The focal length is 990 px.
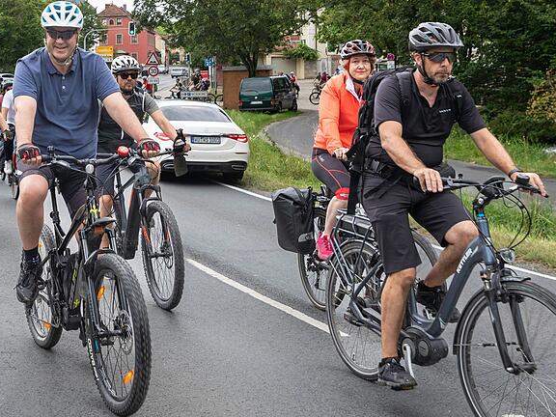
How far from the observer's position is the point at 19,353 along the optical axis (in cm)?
611

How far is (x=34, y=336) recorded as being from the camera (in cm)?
632

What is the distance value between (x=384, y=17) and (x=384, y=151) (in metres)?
25.7

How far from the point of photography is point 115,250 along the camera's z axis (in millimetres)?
5087

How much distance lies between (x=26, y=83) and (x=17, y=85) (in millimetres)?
49

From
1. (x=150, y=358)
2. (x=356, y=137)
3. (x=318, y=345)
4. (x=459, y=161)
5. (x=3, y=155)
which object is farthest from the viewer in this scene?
(x=459, y=161)

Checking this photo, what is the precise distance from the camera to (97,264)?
4.92m

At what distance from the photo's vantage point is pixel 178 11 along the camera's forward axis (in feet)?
197

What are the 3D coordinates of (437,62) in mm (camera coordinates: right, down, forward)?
(779, -713, 4827)

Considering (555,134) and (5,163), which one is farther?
(555,134)

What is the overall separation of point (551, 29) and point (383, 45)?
735 centimetres

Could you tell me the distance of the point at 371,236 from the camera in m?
5.61

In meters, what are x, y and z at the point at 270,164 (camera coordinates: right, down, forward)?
(-0.14, -0.87, 19.47)

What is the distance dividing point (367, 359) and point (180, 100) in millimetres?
13880

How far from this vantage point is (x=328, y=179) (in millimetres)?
6944

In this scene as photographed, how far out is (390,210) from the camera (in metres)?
5.00

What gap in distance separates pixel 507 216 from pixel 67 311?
8.66 meters

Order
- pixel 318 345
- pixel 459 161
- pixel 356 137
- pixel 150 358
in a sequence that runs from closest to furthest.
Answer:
pixel 150 358
pixel 356 137
pixel 318 345
pixel 459 161

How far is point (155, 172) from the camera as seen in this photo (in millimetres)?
8117

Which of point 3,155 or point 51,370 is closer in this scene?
point 51,370

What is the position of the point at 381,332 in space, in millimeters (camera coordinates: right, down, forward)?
(532, 636, 5075)

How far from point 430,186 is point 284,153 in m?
17.6
